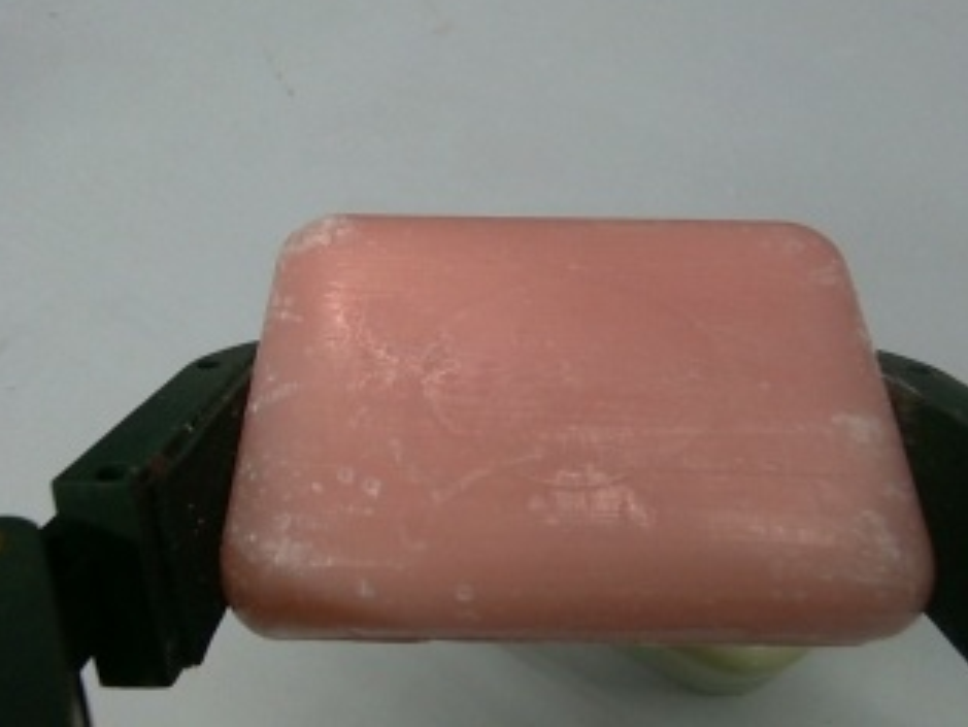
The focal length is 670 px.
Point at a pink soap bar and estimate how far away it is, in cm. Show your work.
Location: (573, 450)
Endpoints: (247, 426), (899, 434)
Size in the image = sqrt((899 - 247)**2 + (434 - 426)**2) = 652 px
Actual size ~ 7.1 cm
Distance from the camera = focal length * actual size / size in the image = 670 * 7.1 / 652 = 7.3 cm
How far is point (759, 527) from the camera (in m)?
0.066
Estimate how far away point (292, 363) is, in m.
0.076
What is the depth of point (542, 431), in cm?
7.1
